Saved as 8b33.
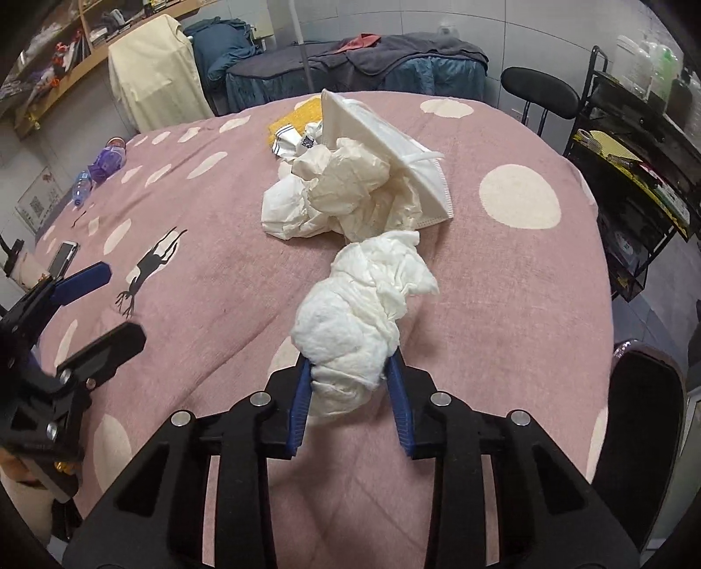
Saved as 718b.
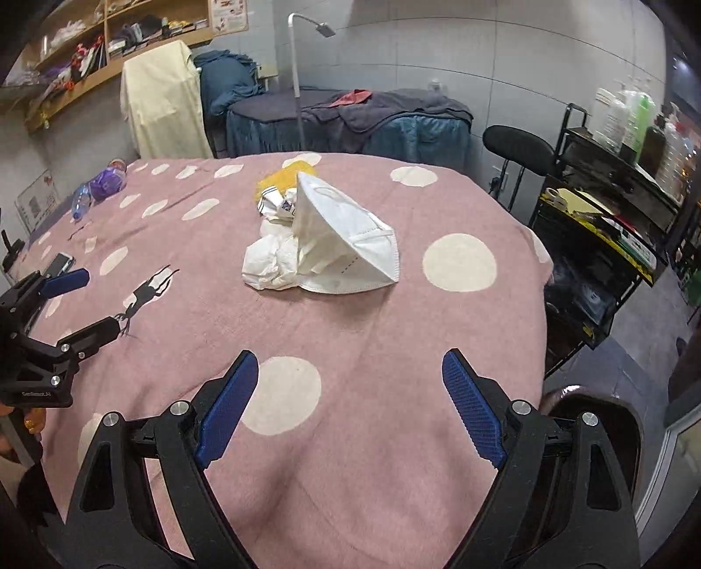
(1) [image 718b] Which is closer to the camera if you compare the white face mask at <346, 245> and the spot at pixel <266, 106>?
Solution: the white face mask at <346, 245>
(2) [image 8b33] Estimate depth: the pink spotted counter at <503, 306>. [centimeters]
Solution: 13.3 centimetres
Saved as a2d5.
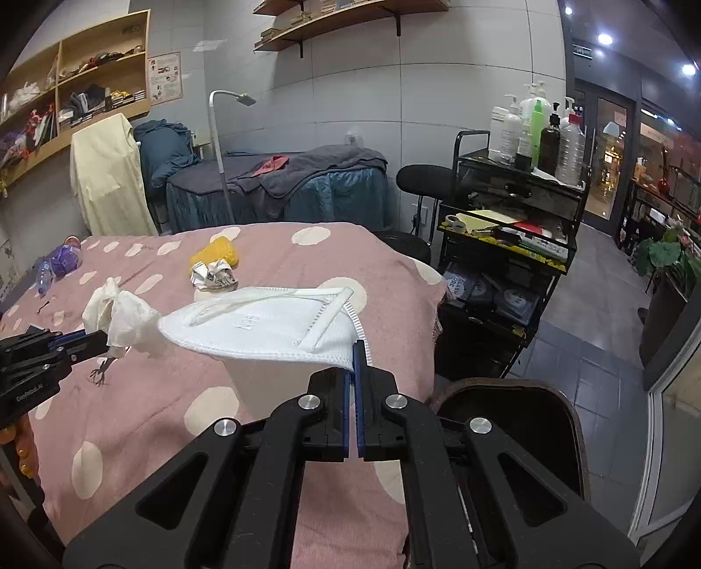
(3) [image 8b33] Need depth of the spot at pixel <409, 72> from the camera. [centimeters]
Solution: 56.5 centimetres
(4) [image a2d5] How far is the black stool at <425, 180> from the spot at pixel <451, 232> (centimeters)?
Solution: 49.8 centimetres
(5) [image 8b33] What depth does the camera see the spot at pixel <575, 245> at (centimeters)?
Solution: 14.2 centimetres
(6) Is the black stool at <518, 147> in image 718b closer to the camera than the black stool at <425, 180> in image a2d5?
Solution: yep
